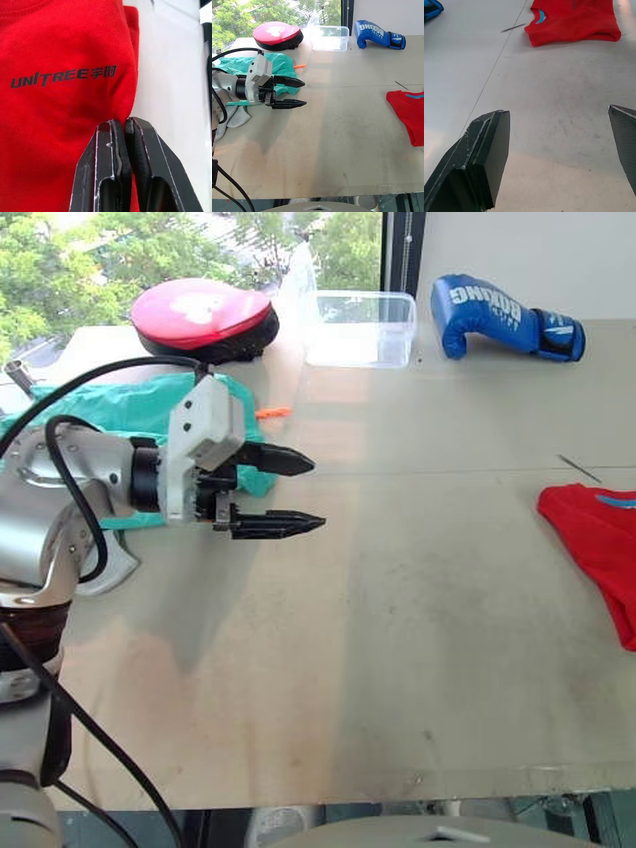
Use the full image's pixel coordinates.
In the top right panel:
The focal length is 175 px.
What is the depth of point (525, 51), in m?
0.397
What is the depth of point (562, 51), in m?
0.382
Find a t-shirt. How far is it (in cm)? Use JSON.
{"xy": [573, 22], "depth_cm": 43.6}
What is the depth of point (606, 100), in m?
0.290
